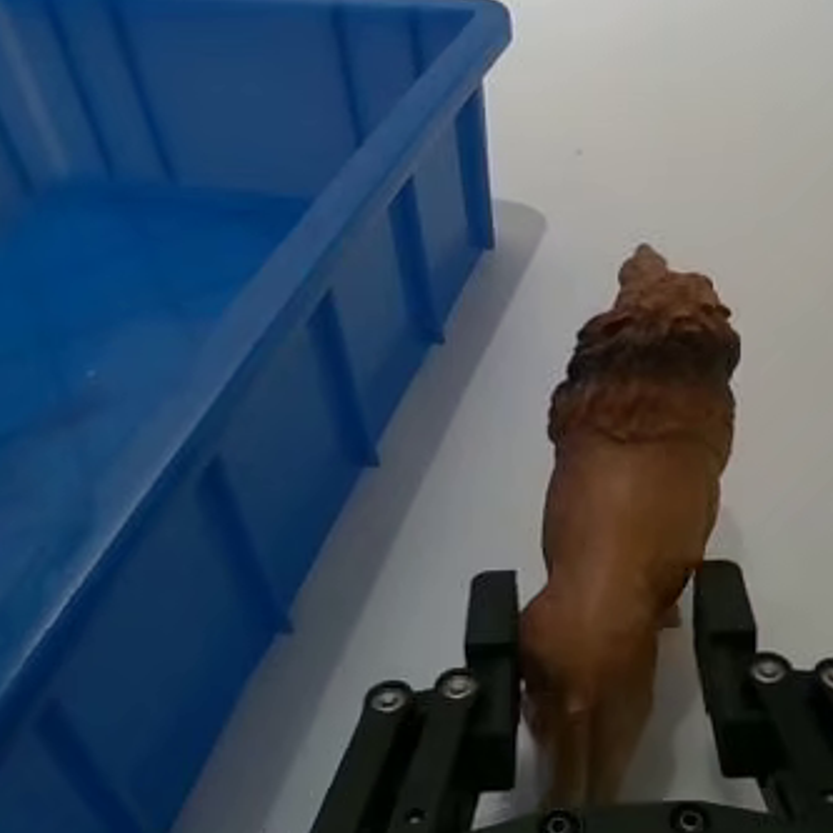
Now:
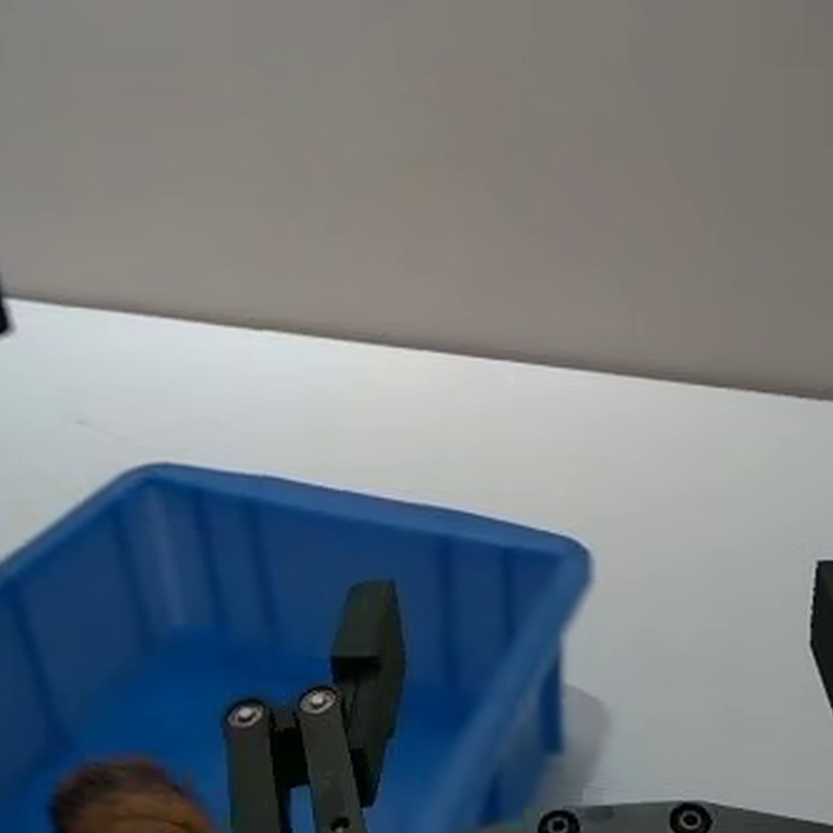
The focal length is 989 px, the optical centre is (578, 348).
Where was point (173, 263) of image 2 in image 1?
out of view
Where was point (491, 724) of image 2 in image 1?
[397, 138]
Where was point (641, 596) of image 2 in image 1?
[576, 124]
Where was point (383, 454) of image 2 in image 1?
hidden
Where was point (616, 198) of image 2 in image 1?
out of view
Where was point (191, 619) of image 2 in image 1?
[73, 163]
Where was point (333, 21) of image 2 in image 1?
out of view
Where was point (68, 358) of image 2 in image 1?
out of view
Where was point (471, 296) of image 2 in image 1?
out of view
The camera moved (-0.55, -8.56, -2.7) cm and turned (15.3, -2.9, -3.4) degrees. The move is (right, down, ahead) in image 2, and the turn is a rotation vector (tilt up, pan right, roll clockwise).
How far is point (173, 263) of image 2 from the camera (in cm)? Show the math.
In image 1: out of view, so can't triangulate
Depth ≈ 66.2 cm
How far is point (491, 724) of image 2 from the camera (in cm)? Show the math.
In image 1: (397, 138)
Lens distortion: small
Without the rotation = (397, 138) rotated by (-15.3, 2.9, 3.4) degrees = (456, 397)
Disparity in y = 397 - 724 = -327 px
Pixels from centre = 397 - 348 = 49 px
Depth = (focal length · move down - pixels from centre · move ahead) / disparity = (989 · (-8.56) - 49 · (-2.7)) / (-327) = (-8465.84 - (-132.3)) / (-327) = -8333.54 / (-327) = 25.5 cm
